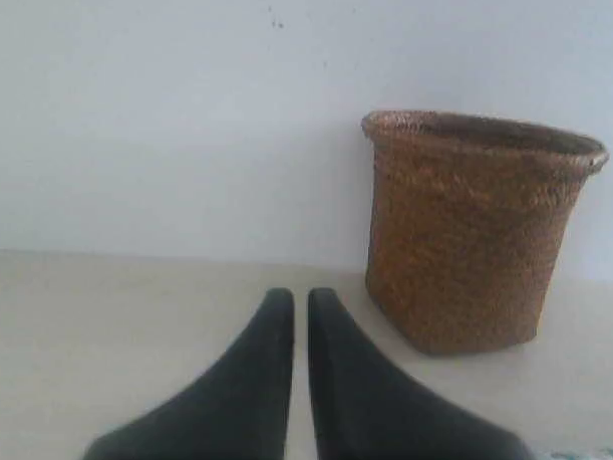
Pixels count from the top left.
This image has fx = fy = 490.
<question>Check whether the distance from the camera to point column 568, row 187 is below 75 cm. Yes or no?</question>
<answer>yes</answer>
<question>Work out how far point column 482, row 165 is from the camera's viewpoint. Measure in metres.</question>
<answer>approximately 0.45 m</answer>
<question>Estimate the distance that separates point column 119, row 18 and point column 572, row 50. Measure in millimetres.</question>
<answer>approximately 567 mm</answer>
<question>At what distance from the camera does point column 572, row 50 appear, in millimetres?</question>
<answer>approximately 641 mm</answer>
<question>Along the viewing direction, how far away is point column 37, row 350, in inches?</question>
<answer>approximately 19 in</answer>
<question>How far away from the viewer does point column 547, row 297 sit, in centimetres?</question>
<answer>approximately 71 cm</answer>
